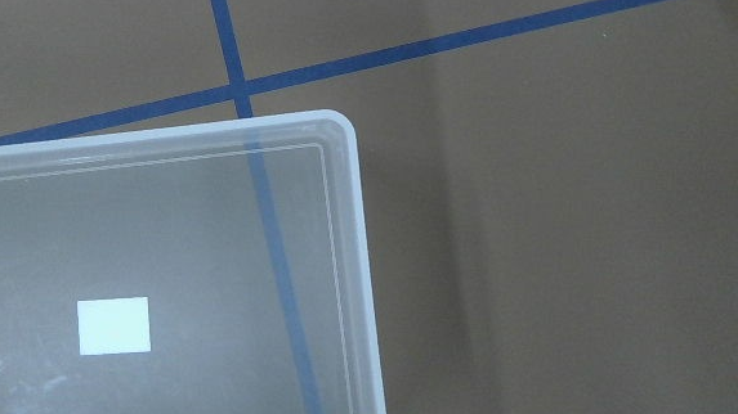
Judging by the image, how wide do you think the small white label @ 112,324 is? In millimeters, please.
about 44 millimeters
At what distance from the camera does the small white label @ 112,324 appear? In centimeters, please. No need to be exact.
about 38 centimeters
